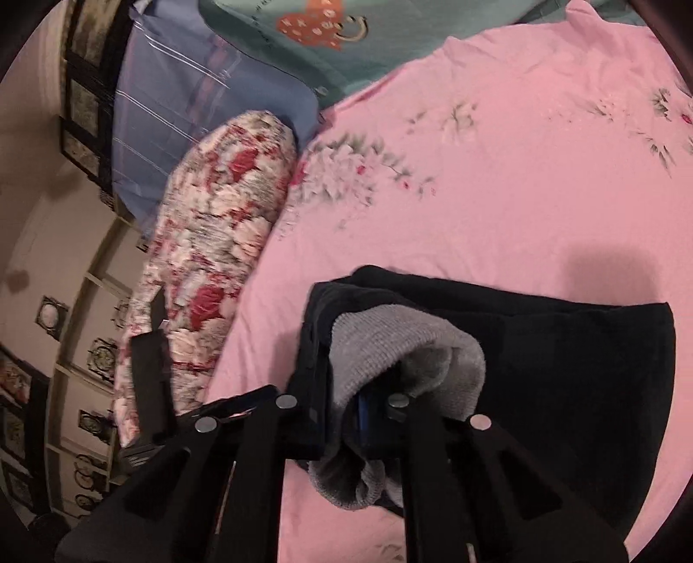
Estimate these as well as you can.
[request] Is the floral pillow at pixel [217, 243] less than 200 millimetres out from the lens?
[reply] no
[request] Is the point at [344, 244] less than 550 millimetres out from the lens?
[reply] yes
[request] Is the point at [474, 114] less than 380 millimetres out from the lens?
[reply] yes
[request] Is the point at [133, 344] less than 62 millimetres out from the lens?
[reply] no
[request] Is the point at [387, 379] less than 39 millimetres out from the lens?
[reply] no
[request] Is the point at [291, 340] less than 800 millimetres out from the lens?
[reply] yes
